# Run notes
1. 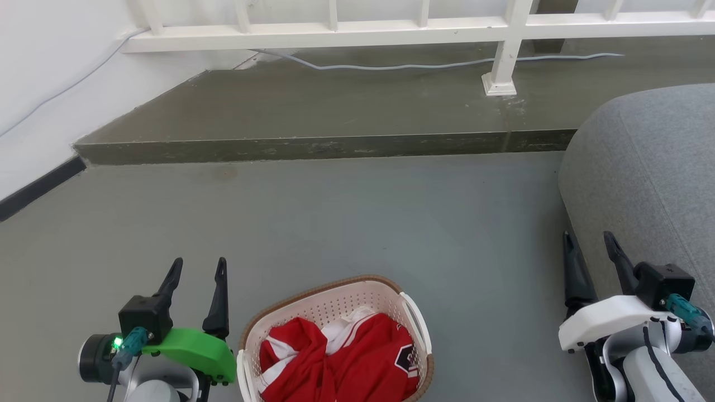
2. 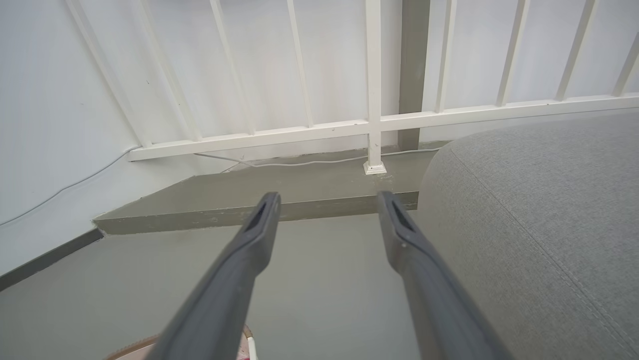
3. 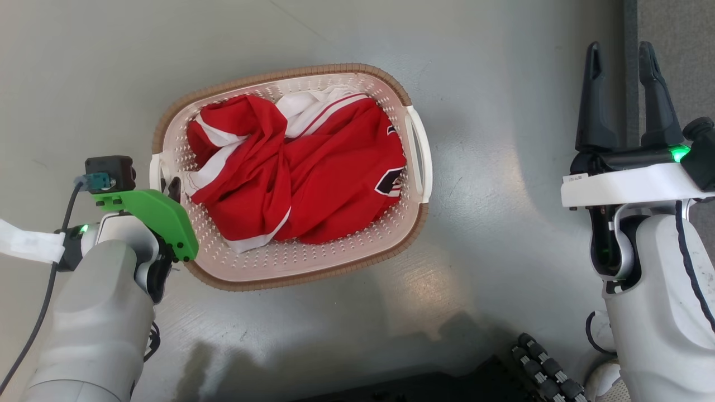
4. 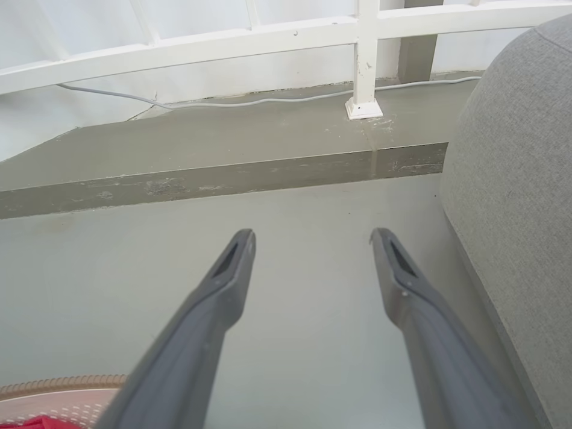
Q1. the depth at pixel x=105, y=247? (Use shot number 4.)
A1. The camera is 568 millimetres from pixel x=105, y=247.

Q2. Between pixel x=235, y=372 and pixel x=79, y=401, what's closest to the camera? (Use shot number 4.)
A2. Pixel x=79, y=401 is nearer.

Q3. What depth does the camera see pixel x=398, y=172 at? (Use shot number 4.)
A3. I'd estimate 572 millimetres.

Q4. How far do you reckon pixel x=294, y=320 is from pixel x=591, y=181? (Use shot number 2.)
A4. About 544 millimetres.

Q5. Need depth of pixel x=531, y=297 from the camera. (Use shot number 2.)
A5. Maybe 244 millimetres.

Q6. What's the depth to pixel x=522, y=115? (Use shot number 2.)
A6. It's roughly 726 millimetres from the lens.

